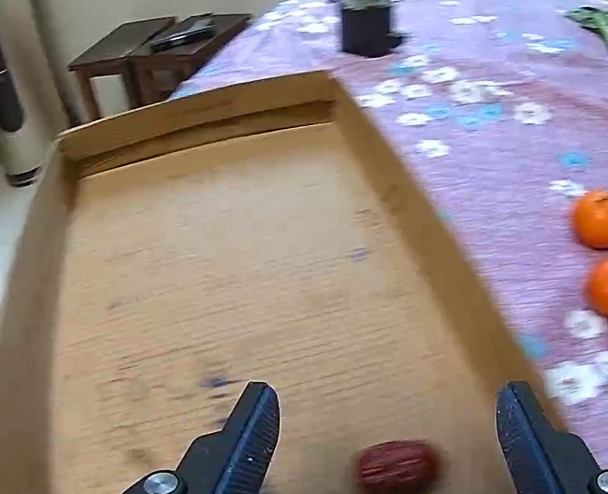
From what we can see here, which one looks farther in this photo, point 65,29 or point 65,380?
point 65,29

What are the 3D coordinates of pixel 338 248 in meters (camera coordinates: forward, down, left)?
(0.245, 0.001, -0.018)

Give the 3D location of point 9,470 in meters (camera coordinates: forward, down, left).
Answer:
(0.143, 0.083, 0.121)

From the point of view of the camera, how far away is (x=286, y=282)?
22.9 centimetres

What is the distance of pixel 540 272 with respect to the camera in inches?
8.98

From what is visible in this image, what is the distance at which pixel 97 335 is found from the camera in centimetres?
21.3

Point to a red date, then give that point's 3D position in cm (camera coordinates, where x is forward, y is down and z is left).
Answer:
(397,469), at (14.4, 7.5, -2.9)

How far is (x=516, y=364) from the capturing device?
157 mm

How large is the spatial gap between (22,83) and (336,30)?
5.255ft

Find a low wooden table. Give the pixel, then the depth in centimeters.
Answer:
(144, 52), 129.4 centimeters

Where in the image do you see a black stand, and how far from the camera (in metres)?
(369, 26), 0.415 metres

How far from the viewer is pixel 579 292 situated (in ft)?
0.707

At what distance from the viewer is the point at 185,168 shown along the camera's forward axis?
304 mm

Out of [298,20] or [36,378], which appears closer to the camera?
[36,378]

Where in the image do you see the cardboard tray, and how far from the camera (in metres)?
(411, 197), 0.233 metres

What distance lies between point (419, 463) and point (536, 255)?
14.7cm

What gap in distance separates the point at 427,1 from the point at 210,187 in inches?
18.16

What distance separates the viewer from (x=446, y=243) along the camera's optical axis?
202mm

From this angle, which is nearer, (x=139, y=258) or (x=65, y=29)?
(x=139, y=258)

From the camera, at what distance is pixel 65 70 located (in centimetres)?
179.6

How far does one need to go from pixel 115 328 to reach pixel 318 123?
0.201 meters
